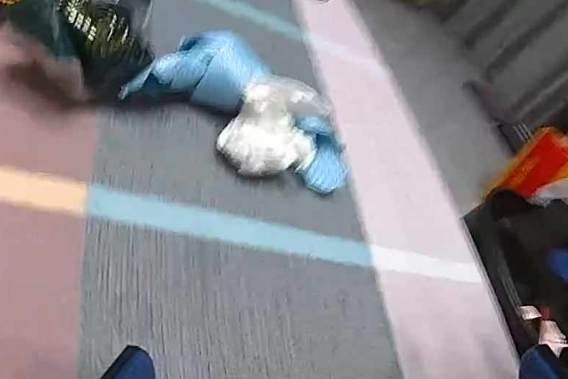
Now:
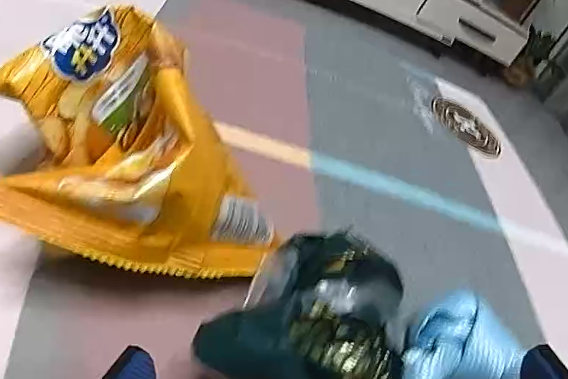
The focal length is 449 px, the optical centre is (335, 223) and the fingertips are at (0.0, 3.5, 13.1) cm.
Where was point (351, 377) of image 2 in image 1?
[95, 38]
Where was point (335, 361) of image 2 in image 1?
[85, 25]
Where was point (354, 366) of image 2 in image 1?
[98, 32]
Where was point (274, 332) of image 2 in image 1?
[47, 2]
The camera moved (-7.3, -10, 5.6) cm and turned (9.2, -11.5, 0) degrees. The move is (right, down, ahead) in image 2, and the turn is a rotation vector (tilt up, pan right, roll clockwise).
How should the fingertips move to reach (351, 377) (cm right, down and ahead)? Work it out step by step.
Match in image 1: (95, 38)
Lens distortion: too large to triangulate
Depth ≈ 13.4 cm
Right of the camera ≈ 0.5 cm
Down from the camera ≈ 4.8 cm
From the fingertips = (right, down, depth) - fingertips = (0.5, 4.8, 13.4) - (0.0, 3.5, 13.1) = (0.5, 1.3, 0.3) cm
Between the fingers? maybe
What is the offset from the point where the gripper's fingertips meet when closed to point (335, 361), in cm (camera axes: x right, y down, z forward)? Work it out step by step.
Match in image 1: (85, 25)
Lens distortion: too large to triangulate
Depth ≈ 13.2 cm
Right of the camera = (x - centre x) · depth / focal length = (335 - 335) · 13.2 / 449 = 0.0 cm
Down from the camera = (y - centre y) · depth / focal length = (361 - 223) · 13.2 / 449 = 4.1 cm
From the fingertips = (right, down, depth) - fingertips = (0.0, 4.1, 13.2) - (0.0, 3.5, 13.1) = (0.0, 0.6, 0.1) cm
Between the fingers? yes
